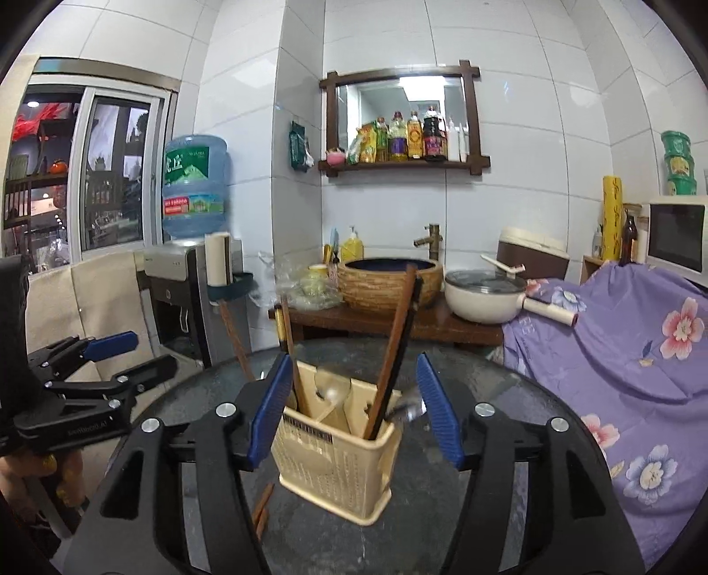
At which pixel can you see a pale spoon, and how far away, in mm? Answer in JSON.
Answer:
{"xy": [332, 393], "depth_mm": 246}

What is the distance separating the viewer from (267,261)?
0.974 meters

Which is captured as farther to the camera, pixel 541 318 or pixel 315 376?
pixel 541 318

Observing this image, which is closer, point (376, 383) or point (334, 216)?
point (376, 383)

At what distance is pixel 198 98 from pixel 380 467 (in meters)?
1.545

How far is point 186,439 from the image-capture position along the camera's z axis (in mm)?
62

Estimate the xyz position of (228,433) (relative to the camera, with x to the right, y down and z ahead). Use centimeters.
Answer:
(-3.7, 4.4, 6.6)

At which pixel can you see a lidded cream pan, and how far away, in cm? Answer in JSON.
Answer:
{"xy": [486, 296], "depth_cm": 70.8}

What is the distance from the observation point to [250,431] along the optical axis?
0.069 m

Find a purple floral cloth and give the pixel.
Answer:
(641, 354)

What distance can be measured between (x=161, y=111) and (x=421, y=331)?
55.25 inches

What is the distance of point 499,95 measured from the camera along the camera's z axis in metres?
0.888

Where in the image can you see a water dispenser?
(190, 274)

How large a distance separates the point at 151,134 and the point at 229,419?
1.315 metres

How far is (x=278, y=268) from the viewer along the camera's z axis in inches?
39.25

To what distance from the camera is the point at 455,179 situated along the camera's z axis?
1.067 meters

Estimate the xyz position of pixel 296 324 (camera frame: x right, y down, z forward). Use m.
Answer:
(-0.204, 0.140, 0.955)

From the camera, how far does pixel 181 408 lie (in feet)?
1.289

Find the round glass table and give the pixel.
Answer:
[435, 508]

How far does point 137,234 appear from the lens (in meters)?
0.867

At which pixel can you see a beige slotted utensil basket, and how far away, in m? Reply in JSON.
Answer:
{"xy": [336, 447], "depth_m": 0.191}

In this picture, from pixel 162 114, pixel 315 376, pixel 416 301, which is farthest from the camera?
pixel 162 114

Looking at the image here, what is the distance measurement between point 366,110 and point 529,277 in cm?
103.6
